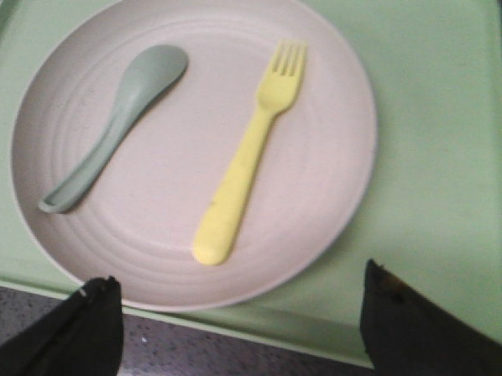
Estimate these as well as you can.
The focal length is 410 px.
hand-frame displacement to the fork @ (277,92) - 2.8cm to the right, 3.5cm up, 19.2cm forward.
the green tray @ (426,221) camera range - 24.0cm.
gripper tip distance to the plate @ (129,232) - 16.2cm.
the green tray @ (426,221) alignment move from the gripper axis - 10.9cm to the right, 3.0cm down.
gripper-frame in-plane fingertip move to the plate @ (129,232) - 6.8cm to the left, 4.6cm down.
